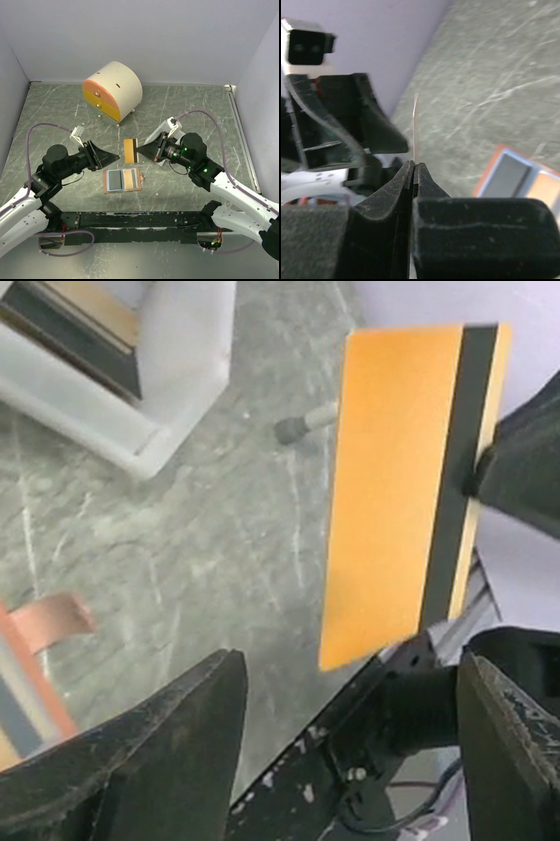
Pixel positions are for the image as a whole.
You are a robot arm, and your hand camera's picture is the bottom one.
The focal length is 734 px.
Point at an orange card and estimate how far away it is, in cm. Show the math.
Pixel: (400, 500)
Edges: (396, 642), (429, 326)
Size in the image = √((429 - 396)² + (642 - 326)²) = 318 px
Real size ≈ 8.4 cm
Depth = focal length × real size / size in the image = 734 × 8.4 / 318 = 19.4 cm
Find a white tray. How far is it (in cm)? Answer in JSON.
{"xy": [185, 313], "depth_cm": 40.3}
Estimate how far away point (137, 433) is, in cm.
36.8
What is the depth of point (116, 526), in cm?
39.7
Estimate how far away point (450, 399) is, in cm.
17.9
